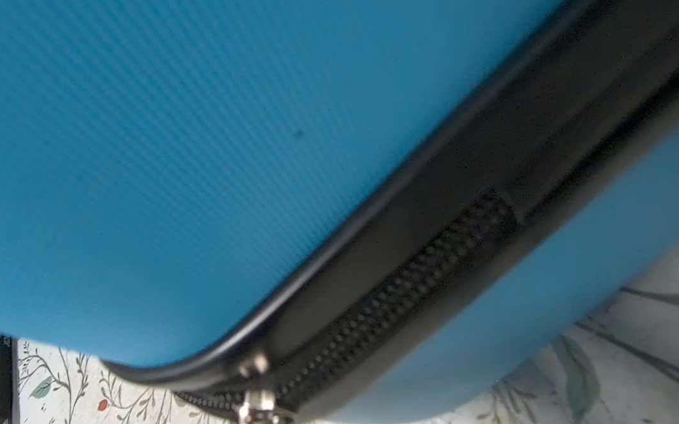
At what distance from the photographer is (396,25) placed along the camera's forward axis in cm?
5.3

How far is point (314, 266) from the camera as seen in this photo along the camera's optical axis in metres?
0.075

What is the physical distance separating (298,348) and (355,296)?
0.015 meters

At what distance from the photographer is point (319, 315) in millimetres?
81

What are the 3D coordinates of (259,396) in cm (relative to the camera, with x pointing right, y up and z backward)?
(-1.7, -3.5, -8.5)

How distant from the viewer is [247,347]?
0.261ft

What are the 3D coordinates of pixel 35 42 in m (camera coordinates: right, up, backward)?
(-0.032, 0.017, -0.040)

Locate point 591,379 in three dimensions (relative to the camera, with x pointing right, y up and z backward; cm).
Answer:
(7.7, -5.0, -15.0)

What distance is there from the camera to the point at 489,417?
0.519 feet

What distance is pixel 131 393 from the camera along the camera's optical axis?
25.7 centimetres

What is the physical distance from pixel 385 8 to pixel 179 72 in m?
0.025

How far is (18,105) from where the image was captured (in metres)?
0.042

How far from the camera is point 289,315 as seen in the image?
79 mm

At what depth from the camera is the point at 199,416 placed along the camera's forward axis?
22.2 centimetres
